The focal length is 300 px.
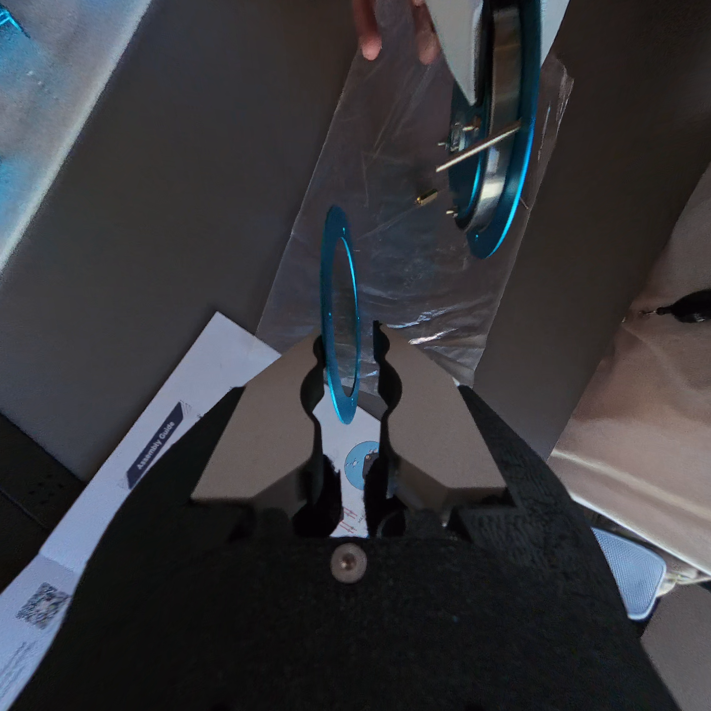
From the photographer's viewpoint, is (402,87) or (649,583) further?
(649,583)

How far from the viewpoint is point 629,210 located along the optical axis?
0.257m

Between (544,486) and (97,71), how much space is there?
1.126 feet

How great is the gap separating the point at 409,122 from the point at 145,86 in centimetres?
19.3

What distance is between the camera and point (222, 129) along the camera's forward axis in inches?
8.62

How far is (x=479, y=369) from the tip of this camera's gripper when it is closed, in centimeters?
14.1

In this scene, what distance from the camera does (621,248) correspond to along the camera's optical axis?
25.7 centimetres

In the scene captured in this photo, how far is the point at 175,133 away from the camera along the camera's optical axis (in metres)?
0.216

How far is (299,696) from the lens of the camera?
3.7 centimetres

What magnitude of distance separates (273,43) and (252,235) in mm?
142

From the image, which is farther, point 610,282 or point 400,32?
point 610,282

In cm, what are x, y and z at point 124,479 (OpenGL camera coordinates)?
(-16.7, -9.0, -21.6)

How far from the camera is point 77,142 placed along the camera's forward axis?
0.685 ft

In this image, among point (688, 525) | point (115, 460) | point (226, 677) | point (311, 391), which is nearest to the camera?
point (226, 677)

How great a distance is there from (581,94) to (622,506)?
0.378 m

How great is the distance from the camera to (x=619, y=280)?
0.258 metres

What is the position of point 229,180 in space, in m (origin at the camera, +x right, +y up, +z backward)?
(-0.094, 0.129, -0.221)

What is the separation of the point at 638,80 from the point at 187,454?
421mm

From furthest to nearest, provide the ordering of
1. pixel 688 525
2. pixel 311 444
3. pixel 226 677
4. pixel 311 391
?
pixel 688 525 > pixel 311 391 > pixel 311 444 > pixel 226 677

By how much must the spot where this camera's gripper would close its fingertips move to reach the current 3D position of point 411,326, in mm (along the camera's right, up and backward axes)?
(45, 9, -87)

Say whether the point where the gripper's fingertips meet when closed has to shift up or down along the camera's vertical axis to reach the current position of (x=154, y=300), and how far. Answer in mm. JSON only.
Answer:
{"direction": "up", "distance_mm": 26}

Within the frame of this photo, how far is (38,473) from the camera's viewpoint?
211 mm

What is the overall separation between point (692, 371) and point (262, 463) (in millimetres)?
344

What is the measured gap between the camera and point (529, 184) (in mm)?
246

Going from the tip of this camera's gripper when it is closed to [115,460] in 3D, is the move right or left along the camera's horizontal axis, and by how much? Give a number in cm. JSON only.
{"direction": "left", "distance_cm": 17.3}

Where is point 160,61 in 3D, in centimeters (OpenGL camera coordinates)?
(-13.9, 21.0, -21.3)

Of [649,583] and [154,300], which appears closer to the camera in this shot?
[154,300]
